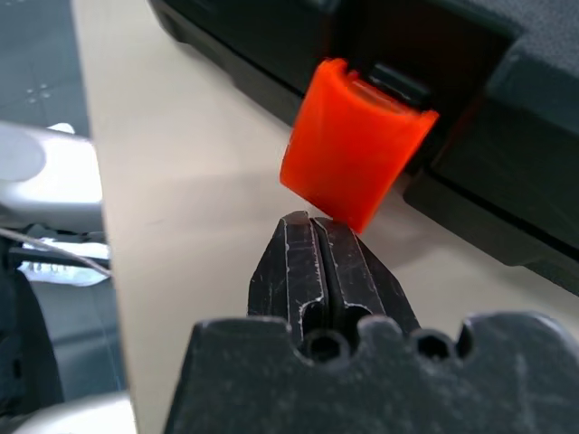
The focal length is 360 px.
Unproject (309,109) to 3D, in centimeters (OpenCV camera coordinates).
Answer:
(0.5, -2.4, 8.3)

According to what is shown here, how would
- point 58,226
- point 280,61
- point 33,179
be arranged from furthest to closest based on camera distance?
1. point 58,226
2. point 33,179
3. point 280,61

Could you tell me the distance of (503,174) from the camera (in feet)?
0.25

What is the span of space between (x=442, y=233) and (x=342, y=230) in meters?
0.04

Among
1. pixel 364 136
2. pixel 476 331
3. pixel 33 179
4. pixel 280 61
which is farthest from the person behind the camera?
pixel 33 179

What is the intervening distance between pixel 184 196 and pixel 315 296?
0.08 metres

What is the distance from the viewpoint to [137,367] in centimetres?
10.7

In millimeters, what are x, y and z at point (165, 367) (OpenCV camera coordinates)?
(-36, 45, 106)

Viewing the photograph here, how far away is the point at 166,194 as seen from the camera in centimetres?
12.8

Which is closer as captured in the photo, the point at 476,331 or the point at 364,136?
the point at 476,331

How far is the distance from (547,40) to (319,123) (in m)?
0.04

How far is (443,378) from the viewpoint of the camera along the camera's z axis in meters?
0.05

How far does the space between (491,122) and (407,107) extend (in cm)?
1.7

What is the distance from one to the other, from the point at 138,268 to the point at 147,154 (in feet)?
0.14

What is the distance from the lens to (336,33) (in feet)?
0.27

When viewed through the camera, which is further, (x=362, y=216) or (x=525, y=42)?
(x=362, y=216)

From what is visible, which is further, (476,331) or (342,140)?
(342,140)

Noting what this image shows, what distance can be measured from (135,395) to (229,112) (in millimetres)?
102

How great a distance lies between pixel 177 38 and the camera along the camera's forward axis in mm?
153

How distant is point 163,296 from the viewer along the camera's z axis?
114 millimetres

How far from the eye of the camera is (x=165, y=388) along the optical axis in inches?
4.10

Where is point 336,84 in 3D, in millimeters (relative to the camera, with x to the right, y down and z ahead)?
(11, -27, 76)

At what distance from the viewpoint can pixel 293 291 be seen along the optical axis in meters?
0.06
